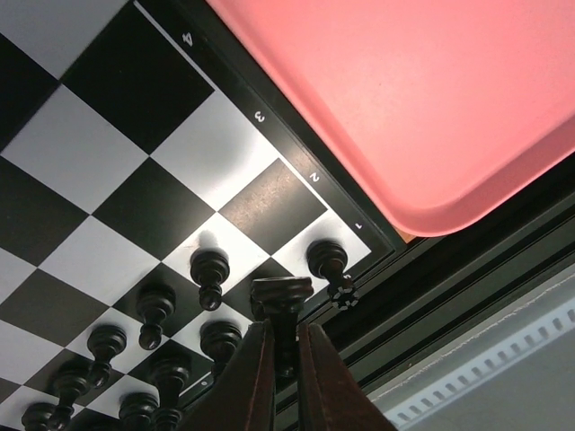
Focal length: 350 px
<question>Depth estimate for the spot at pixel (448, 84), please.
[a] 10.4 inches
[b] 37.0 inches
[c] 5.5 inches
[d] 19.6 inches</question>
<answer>c</answer>
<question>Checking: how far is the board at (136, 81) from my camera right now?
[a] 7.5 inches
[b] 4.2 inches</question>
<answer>b</answer>
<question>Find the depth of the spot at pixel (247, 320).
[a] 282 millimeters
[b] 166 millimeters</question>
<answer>b</answer>
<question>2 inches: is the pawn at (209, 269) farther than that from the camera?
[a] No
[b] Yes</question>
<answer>b</answer>
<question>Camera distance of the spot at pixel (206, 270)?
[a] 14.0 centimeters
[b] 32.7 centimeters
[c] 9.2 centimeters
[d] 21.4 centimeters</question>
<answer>a</answer>
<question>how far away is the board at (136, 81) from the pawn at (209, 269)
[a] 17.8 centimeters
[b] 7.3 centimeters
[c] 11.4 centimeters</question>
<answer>b</answer>
